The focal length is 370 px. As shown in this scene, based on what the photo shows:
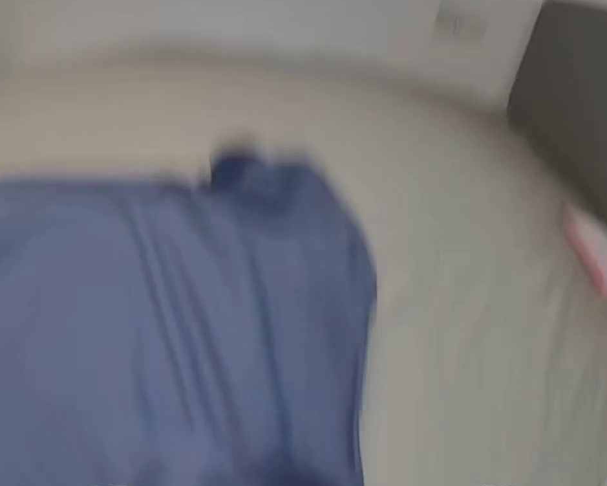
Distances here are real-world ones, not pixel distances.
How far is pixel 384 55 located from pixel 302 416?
4.123 feet

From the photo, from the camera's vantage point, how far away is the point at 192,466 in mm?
241

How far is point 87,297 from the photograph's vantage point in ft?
1.158

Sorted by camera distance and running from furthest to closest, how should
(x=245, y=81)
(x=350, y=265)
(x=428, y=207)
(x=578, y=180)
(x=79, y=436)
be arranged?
1. (x=245, y=81)
2. (x=578, y=180)
3. (x=428, y=207)
4. (x=350, y=265)
5. (x=79, y=436)

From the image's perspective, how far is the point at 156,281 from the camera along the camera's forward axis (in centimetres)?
38.1

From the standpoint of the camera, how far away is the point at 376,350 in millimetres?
350

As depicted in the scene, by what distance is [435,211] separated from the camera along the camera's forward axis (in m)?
0.571

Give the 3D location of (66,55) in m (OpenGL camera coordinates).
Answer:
(-0.936, 0.822, -1.197)

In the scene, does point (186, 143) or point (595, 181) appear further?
point (595, 181)

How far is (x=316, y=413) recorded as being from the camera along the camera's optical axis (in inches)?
11.40

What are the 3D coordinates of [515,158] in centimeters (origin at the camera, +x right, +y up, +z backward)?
(56.3, 25.5, -88.5)

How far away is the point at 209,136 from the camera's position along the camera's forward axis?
66.9cm

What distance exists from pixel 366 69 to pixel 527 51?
0.583m

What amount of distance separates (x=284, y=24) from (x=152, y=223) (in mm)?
1026

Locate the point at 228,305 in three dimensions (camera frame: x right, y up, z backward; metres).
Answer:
(-0.078, -0.063, -0.370)

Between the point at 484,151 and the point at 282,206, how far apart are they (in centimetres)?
62.5

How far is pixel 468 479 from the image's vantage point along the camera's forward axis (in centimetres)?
25.3

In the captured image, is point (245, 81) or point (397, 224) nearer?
point (397, 224)

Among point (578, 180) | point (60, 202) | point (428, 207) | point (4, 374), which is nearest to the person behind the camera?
point (4, 374)

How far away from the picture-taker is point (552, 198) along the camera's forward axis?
74.1cm

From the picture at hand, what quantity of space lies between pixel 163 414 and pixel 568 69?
1.228 metres

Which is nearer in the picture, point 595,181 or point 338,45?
point 595,181

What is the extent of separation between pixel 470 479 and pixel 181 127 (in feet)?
2.401
